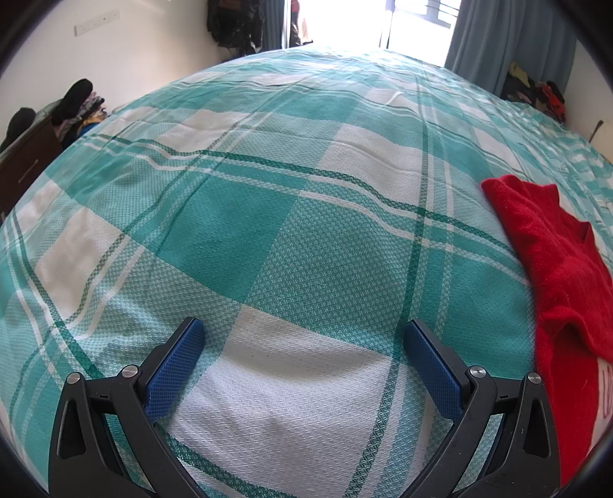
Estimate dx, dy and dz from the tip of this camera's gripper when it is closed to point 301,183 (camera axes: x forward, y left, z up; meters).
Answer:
(0.012, 0.001, 0.078)

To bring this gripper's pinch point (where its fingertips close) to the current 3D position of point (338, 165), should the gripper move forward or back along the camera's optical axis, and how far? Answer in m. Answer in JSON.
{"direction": "forward", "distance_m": 0.025}

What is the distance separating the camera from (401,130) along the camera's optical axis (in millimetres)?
195

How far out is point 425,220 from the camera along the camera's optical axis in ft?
0.427

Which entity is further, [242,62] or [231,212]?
[242,62]

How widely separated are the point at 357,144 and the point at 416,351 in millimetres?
155

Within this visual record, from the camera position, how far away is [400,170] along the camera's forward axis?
0.517 ft

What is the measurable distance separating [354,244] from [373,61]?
2.299 feet

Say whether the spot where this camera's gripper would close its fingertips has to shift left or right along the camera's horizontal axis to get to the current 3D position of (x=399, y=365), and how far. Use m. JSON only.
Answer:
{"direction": "right", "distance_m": 0.041}

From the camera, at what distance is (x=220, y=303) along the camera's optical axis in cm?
9.7

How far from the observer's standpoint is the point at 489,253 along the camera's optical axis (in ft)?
0.386

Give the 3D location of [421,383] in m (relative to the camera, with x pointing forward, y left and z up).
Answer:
(0.081, -0.050, -0.055)

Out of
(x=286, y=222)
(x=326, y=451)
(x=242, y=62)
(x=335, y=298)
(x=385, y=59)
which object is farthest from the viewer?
(x=385, y=59)

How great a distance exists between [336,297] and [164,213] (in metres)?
0.117

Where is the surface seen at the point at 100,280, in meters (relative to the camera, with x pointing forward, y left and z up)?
(0.098, 0.116, -0.015)

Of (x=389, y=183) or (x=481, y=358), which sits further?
(x=389, y=183)

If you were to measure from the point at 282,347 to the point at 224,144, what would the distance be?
165mm

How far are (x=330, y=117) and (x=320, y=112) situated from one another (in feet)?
0.045

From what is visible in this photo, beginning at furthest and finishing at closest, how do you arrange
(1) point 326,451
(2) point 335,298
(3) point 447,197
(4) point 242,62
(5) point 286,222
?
(4) point 242,62 → (3) point 447,197 → (5) point 286,222 → (2) point 335,298 → (1) point 326,451

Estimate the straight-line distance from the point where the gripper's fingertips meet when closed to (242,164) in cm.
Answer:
11.0

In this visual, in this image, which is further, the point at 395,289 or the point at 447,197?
the point at 447,197

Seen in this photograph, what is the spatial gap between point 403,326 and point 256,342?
2.51 inches

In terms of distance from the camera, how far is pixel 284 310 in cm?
9.5

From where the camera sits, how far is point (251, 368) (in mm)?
84

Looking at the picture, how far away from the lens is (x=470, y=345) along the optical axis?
0.086 metres

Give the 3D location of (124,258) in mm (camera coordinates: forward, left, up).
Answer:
(108, 103, -3)

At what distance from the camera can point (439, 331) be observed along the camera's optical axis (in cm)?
9.3
